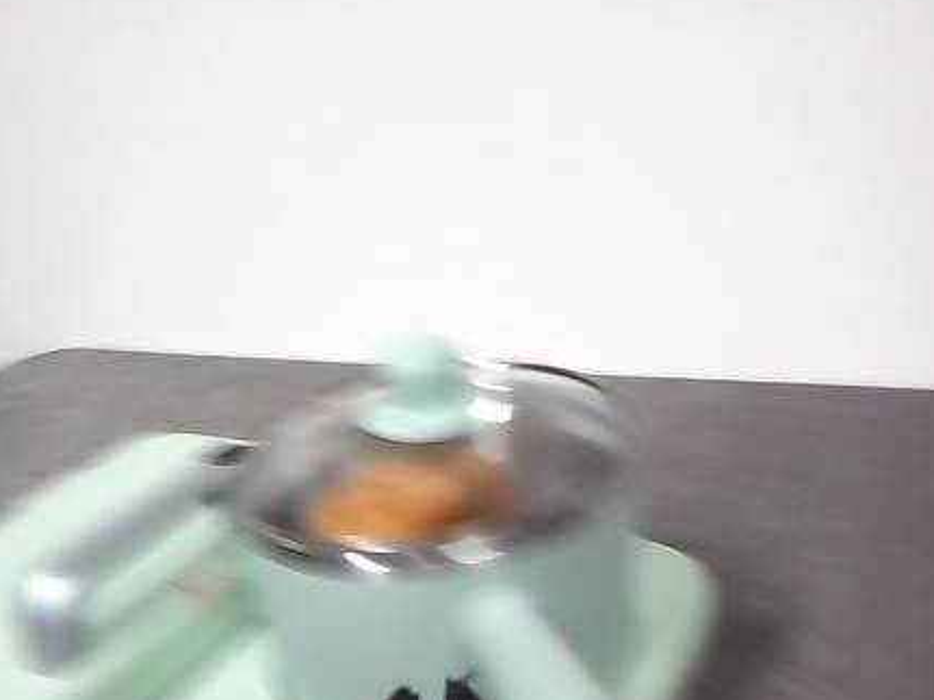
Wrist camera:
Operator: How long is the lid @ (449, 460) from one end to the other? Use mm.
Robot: ~150 millimeters
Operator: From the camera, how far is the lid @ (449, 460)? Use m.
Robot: ~0.373 meters
